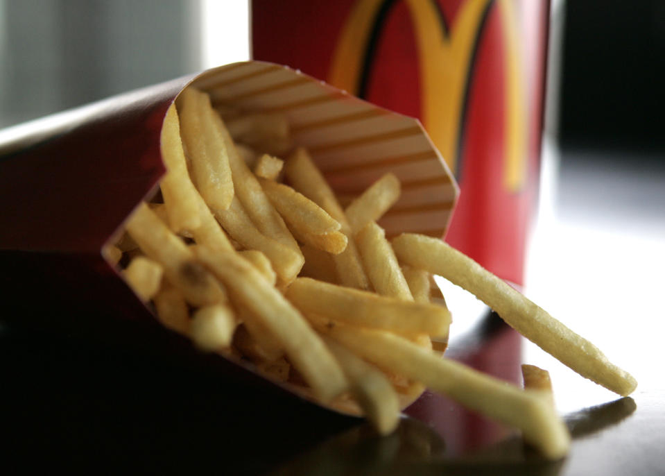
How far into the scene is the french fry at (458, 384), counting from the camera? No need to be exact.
I'd estimate 0.25 m.
